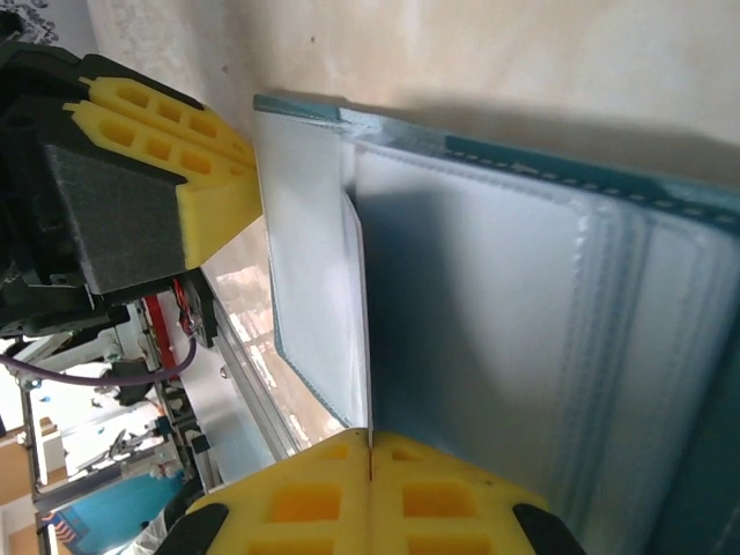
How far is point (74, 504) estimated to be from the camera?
2.93 meters

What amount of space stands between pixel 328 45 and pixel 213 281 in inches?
9.70

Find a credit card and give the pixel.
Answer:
(361, 324)

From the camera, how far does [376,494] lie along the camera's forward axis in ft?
0.22

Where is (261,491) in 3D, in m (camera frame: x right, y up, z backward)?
(-0.016, -0.031, -0.067)

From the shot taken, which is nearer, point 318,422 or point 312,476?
point 312,476

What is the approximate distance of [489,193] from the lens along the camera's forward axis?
7.6 cm

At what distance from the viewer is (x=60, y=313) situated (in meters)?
0.35

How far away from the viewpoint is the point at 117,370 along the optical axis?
1.27m

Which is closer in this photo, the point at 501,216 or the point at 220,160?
the point at 501,216

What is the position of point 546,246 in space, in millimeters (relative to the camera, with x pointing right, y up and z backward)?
(27, 5, -70)

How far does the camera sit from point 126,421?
4.05 m

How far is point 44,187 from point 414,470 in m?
0.13

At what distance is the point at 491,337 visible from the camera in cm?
8.5

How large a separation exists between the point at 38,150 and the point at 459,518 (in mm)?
138

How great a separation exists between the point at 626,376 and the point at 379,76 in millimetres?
74

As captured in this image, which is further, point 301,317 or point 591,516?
point 301,317

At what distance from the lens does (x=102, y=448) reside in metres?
3.93
